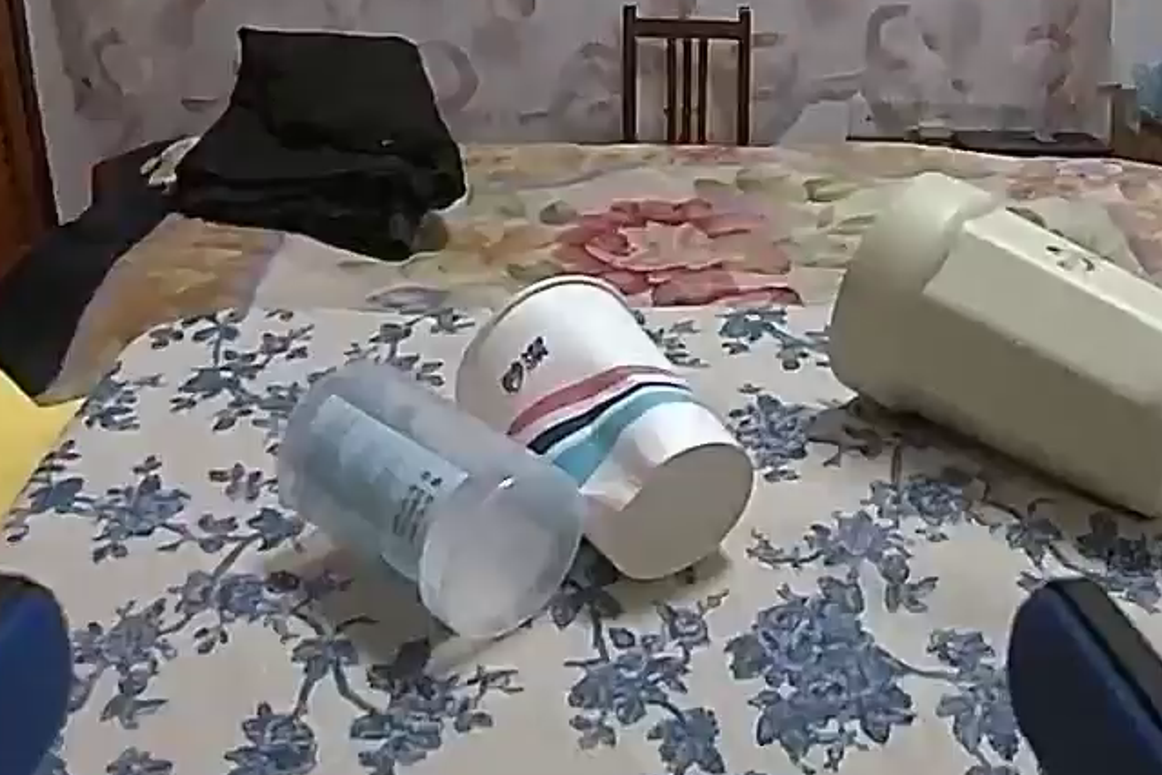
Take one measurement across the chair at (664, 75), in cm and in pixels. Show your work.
True span ≈ 27.0 cm
Opposite edges: (617, 75), (751, 75)
Span in pixels = 751 - 617 = 134 px
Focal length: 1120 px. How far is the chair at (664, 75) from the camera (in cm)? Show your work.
Depth = focal length · true span / span in pixels = 1120 · 27.0 / 134 = 225.7 cm
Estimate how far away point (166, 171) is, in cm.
135.8
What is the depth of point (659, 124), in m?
2.238
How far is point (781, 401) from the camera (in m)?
0.422
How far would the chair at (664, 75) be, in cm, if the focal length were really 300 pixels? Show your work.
Depth = focal length · true span / span in pixels = 300 · 27.0 / 134 = 60.4 cm
